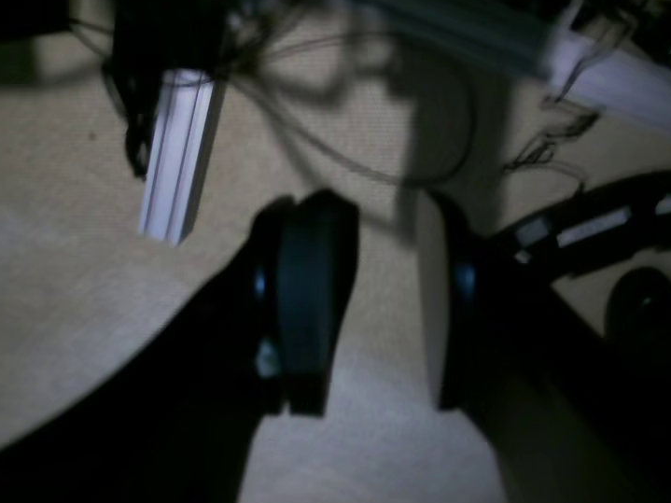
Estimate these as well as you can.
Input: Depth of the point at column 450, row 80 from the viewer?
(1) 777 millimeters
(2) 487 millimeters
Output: 2
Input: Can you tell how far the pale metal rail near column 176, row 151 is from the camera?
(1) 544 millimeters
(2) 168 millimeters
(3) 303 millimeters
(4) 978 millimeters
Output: 1
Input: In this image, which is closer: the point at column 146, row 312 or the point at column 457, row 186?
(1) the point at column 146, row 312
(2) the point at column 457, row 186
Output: 2
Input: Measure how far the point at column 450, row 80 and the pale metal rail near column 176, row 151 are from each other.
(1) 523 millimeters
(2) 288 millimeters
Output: 2
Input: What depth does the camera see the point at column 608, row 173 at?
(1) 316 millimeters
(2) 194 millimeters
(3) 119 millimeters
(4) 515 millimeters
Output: 4
